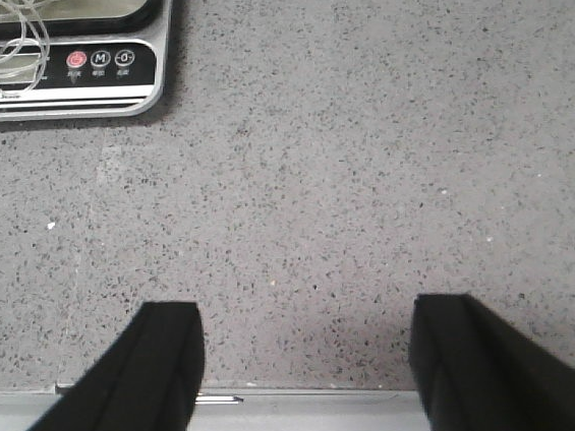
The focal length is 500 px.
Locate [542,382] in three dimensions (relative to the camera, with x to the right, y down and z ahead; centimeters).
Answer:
(3.8, 2.5, 7.5)

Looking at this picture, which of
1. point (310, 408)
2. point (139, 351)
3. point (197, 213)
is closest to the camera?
point (139, 351)

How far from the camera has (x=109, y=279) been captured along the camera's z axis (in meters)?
0.272

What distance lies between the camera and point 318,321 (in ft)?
0.844

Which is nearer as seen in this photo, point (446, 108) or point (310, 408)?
point (310, 408)

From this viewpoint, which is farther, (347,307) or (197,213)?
(197,213)

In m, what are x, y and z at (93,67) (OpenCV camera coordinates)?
(-0.116, -0.088, 0.300)

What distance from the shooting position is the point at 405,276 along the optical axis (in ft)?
0.862

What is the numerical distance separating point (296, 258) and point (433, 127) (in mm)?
114

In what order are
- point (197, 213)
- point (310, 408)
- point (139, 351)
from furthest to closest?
1. point (197, 213)
2. point (310, 408)
3. point (139, 351)

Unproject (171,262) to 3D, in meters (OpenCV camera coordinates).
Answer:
(-0.063, 0.026, 0.274)

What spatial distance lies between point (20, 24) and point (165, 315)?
276 millimetres

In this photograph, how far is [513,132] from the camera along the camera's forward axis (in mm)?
291

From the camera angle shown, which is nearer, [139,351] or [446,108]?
[139,351]

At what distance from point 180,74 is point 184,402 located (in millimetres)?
264

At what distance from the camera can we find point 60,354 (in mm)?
259

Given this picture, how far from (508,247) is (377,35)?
15.8cm

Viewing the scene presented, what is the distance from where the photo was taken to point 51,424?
73 mm

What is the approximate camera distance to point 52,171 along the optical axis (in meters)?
0.300

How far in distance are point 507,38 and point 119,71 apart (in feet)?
0.794

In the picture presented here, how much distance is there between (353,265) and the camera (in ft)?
0.875

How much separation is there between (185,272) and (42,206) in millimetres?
95

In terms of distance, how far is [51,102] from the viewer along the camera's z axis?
0.294 m
